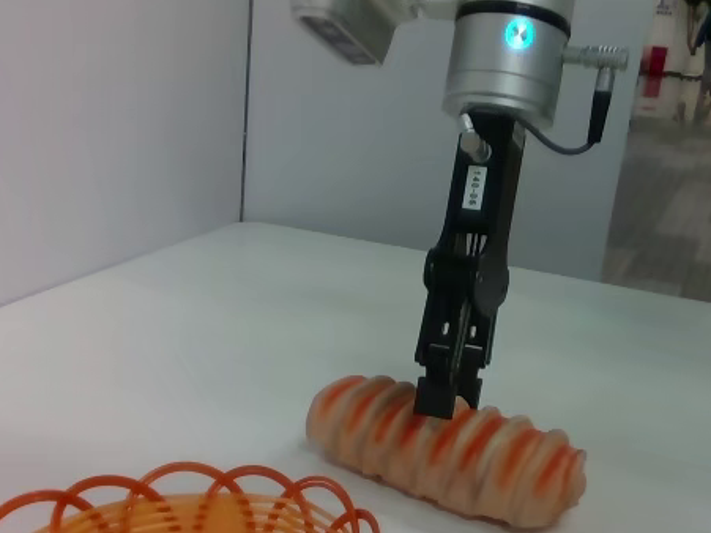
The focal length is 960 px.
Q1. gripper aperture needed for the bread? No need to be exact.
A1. approximately 5 cm

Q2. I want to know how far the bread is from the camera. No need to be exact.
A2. approximately 43 cm

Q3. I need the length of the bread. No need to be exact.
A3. approximately 14 cm

